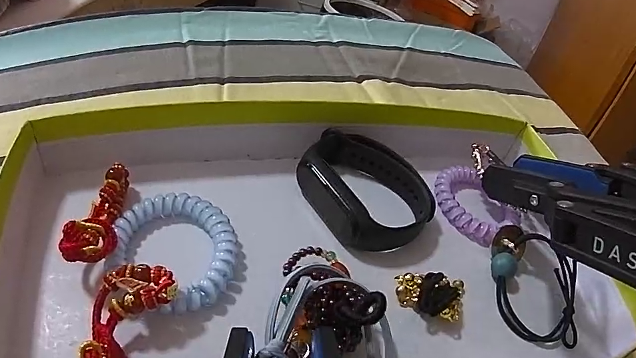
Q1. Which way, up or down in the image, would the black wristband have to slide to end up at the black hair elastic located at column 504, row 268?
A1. Down

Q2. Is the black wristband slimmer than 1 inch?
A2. No

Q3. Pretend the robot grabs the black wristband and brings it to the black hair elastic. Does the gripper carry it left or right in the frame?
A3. Right

